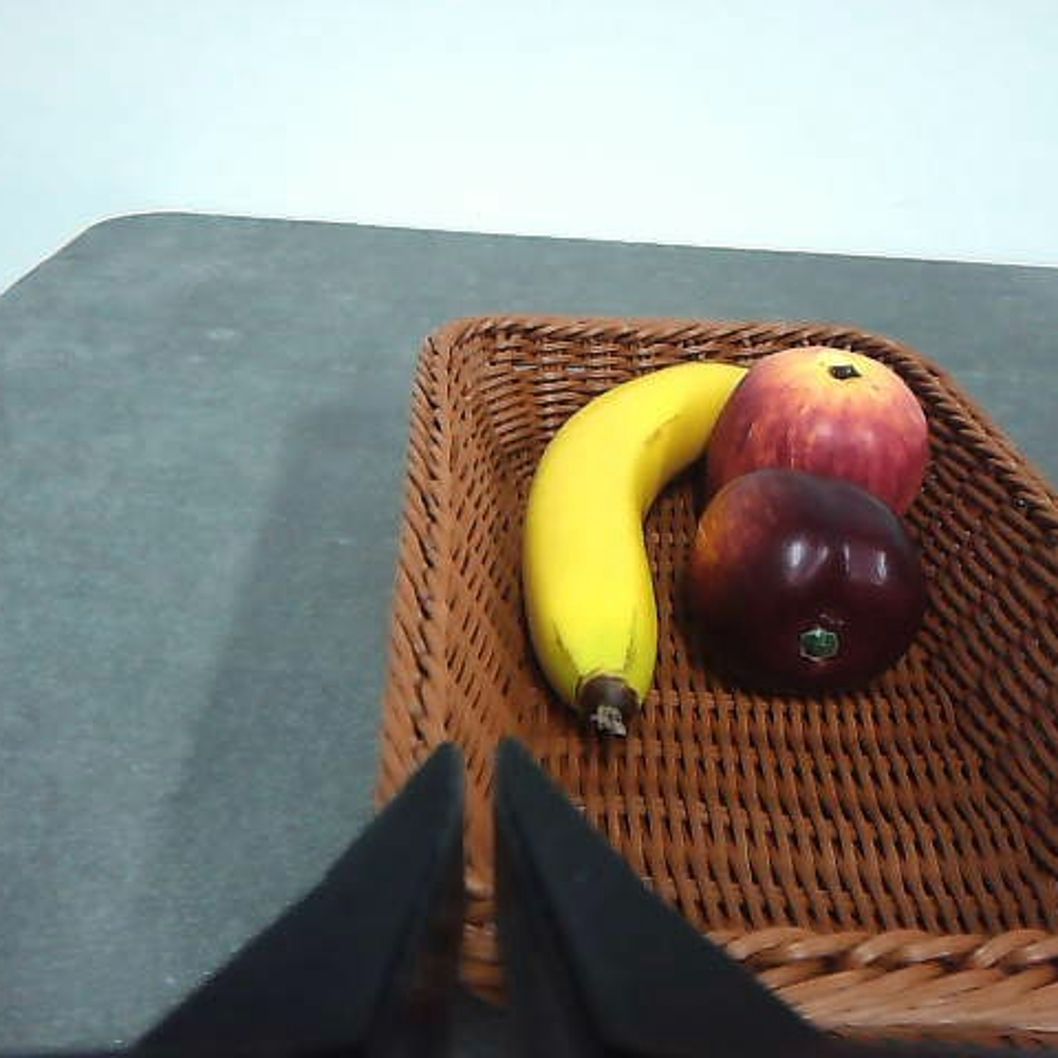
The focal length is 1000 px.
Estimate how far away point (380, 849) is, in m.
0.09
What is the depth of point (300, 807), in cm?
26.1
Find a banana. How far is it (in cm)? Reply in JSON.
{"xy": [587, 589], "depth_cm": 26.9}
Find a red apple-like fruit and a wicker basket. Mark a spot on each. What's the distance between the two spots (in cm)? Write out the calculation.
Red apple-like fruit: pixel (818, 408), depth ≈ 31.5 cm
Wicker basket: pixel (931, 849), depth ≈ 25.0 cm
Difference across the image ≈ 11.8 cm
Depth difference = 31.5 − 25.0 = 6.5 cm
Distance = √(difference across the image² + depth difference²) = √(11.8² + 6.5²) = 13.5 cm
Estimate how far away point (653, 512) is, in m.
0.37
